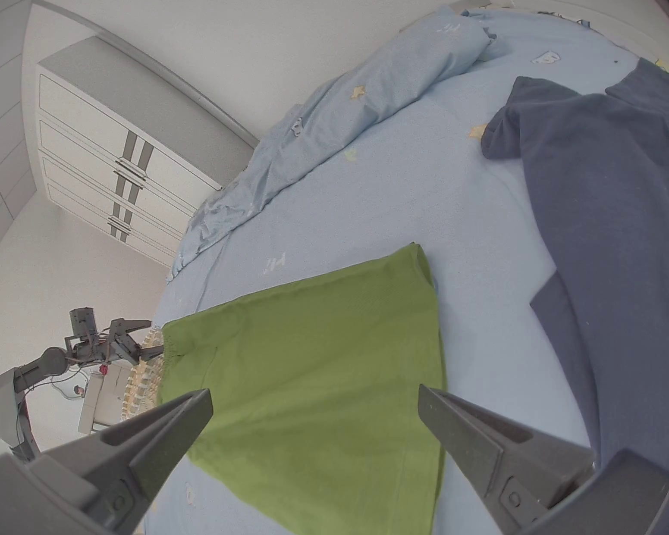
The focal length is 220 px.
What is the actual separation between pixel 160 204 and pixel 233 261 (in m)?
1.36

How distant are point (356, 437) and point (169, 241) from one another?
7.158 ft

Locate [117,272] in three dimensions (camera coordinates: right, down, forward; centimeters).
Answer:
(-235.9, 1.8, 177.1)

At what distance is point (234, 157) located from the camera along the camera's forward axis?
1309 millimetres

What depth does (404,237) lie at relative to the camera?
0.703 feet

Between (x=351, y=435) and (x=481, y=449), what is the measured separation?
116 mm

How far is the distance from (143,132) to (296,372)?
1.43 metres

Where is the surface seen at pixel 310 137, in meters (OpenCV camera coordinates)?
(-0.046, -0.277, 0.439)

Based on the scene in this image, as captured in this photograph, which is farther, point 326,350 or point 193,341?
point 193,341

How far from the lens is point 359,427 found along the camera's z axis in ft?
0.45

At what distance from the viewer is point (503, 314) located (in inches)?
5.13

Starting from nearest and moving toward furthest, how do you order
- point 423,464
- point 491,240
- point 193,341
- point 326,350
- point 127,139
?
point 423,464 < point 491,240 < point 326,350 < point 193,341 < point 127,139

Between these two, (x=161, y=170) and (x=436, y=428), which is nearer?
(x=436, y=428)

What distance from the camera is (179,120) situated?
3.347ft

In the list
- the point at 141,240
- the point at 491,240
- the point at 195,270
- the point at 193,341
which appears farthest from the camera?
the point at 141,240

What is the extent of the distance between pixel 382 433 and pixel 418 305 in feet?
0.31

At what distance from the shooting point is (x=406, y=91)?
0.33 m

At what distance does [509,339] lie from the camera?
0.397 feet

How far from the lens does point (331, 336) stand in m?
0.20

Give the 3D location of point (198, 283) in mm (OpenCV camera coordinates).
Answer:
(-422, 46, 615)

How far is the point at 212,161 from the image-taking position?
1161 millimetres

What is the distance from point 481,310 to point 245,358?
0.816 feet

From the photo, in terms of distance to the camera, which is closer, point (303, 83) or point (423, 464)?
point (423, 464)
